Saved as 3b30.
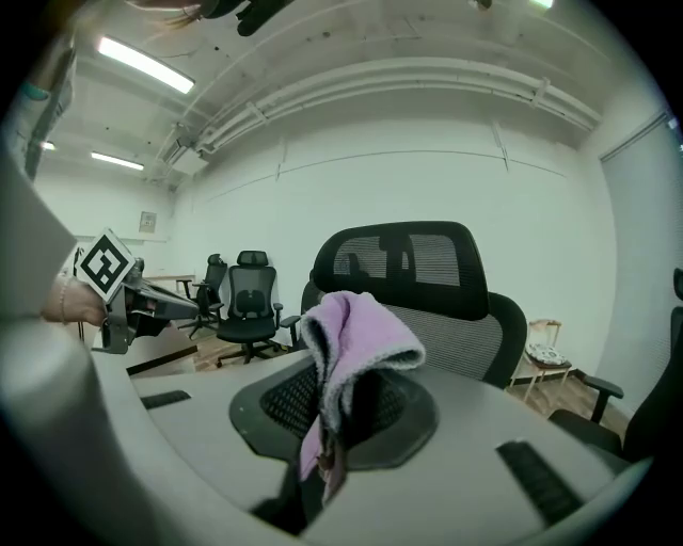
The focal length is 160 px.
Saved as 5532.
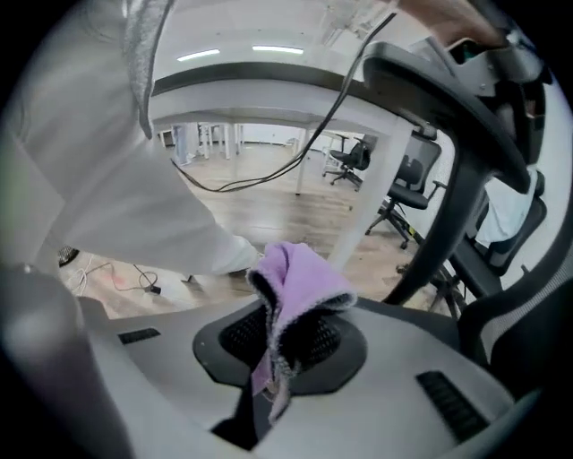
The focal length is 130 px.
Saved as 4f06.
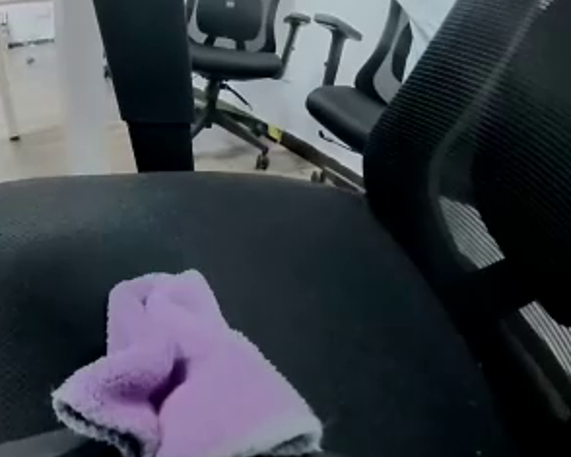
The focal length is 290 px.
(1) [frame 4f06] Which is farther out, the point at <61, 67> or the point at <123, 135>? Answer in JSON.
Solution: {"result": "point at <123, 135>"}
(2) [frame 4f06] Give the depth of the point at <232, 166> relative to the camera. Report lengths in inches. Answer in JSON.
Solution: {"result_in": 51.1}
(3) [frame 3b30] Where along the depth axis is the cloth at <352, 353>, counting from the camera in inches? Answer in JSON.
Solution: {"result_in": 3.0}
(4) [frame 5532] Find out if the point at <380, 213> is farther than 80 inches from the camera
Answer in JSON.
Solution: {"result": false}
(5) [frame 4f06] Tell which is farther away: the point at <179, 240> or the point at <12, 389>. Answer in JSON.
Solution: {"result": "point at <179, 240>"}
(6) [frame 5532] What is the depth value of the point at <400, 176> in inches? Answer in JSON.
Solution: {"result_in": 43.6}
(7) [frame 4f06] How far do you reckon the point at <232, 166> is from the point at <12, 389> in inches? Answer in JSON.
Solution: {"result_in": 50.5}
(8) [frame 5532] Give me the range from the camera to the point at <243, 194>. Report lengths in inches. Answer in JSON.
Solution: {"result_in": 54.7}
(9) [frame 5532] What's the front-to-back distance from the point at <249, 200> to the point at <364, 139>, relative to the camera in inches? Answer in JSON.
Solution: {"result_in": 18.6}
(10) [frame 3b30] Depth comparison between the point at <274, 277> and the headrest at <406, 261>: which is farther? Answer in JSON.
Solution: {"result": "point at <274, 277>"}
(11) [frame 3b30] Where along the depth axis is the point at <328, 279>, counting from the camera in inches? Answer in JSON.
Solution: {"result_in": 15.5}
